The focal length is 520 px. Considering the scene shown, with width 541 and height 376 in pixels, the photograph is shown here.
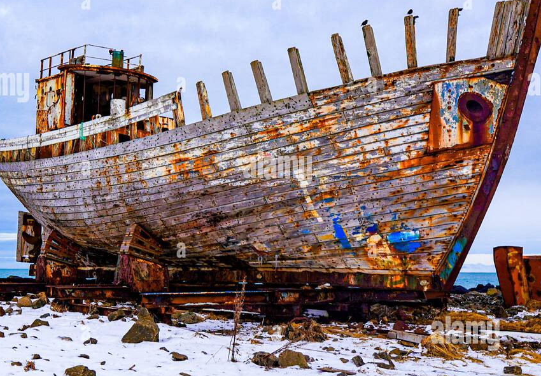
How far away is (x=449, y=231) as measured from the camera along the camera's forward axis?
7.01 m

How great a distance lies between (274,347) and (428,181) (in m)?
3.01

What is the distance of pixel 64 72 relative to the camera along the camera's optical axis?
1187cm

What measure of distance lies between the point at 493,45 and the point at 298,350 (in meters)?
4.58

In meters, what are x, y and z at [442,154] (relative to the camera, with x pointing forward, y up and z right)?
(6.87, 0.44, 2.25)

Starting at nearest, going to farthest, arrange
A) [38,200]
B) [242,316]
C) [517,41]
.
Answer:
1. [517,41]
2. [242,316]
3. [38,200]

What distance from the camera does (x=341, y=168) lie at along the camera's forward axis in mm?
7330

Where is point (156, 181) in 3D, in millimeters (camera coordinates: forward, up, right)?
(8710, 114, -1888)

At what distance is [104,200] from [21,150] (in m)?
3.31

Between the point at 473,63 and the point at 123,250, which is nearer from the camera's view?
the point at 473,63

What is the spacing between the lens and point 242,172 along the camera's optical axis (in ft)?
25.7

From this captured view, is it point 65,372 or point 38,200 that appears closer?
point 65,372

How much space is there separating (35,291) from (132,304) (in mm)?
1835

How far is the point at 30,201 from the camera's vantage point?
1225cm

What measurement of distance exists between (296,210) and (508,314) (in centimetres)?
475

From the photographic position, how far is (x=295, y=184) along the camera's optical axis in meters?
7.55

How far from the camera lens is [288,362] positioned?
472cm

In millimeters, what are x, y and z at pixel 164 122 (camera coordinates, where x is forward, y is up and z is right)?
(9339, 1158, -1874)

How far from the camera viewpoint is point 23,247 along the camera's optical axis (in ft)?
47.1

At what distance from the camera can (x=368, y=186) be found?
23.8ft

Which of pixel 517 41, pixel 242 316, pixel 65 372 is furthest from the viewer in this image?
pixel 242 316

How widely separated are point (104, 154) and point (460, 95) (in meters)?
6.03
